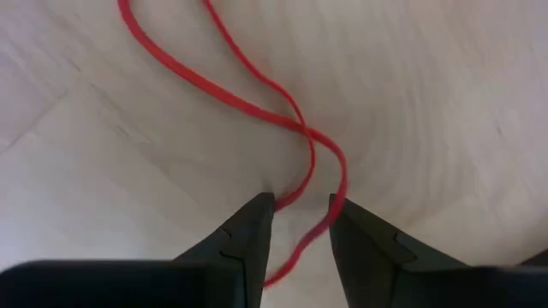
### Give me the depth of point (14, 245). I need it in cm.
about 10.0 cm

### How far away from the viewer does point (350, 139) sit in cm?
about 9.5 cm

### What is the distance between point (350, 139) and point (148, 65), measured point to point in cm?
about 6.7 cm

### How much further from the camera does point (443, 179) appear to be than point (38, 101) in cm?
about 2.6 cm

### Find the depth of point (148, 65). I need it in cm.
about 7.9 cm

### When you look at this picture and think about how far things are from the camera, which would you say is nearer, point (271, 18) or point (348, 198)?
point (271, 18)

